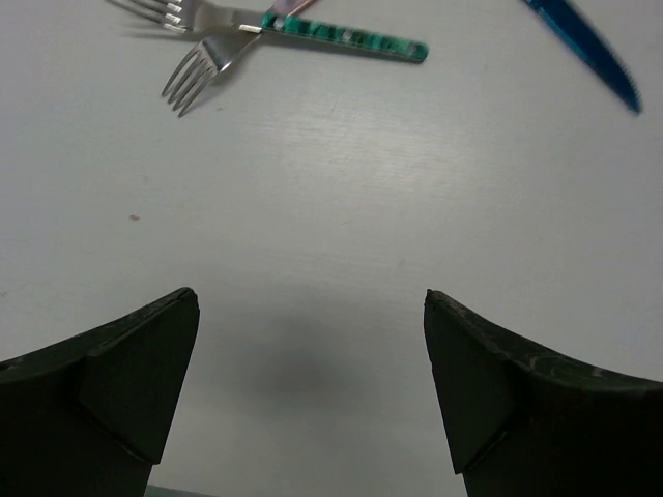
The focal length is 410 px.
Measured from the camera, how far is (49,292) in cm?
30.8

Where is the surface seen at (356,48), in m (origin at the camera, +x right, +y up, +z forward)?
(0.023, 0.144, 0.285)

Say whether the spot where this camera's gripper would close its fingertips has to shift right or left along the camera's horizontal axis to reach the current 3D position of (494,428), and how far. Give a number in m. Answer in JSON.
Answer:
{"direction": "right", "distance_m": 0.042}

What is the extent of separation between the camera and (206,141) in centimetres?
29.4

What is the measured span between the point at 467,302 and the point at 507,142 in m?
0.118

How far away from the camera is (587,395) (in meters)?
0.055

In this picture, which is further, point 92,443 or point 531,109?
point 531,109

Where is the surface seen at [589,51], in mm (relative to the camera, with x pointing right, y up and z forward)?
(185, 139, 279)

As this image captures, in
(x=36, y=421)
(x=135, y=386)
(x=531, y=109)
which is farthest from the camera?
(x=531, y=109)

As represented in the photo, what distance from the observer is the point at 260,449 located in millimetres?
313

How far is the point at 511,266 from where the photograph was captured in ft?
0.966

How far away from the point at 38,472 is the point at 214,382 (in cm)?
24.8

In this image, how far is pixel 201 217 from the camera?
29.9 centimetres

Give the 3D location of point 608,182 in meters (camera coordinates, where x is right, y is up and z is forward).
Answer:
(0.204, 0.050, 0.287)

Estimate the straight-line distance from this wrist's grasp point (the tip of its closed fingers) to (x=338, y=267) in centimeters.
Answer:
15.1

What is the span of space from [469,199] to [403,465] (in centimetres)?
20.7

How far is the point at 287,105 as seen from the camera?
0.291 m

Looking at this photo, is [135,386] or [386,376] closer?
[135,386]

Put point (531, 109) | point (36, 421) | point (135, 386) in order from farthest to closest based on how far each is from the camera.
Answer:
1. point (531, 109)
2. point (135, 386)
3. point (36, 421)

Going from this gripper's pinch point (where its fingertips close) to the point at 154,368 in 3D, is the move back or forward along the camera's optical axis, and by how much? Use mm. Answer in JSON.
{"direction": "back", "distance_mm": 36}

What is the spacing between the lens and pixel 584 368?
0.257 feet

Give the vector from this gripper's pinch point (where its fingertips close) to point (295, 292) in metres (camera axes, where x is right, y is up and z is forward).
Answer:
(-0.015, -0.013, 0.152)

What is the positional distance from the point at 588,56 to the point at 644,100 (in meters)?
0.051

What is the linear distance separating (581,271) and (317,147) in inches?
8.34

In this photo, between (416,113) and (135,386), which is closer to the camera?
(135,386)

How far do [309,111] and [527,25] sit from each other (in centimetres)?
16.4

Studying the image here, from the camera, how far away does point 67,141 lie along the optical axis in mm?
298
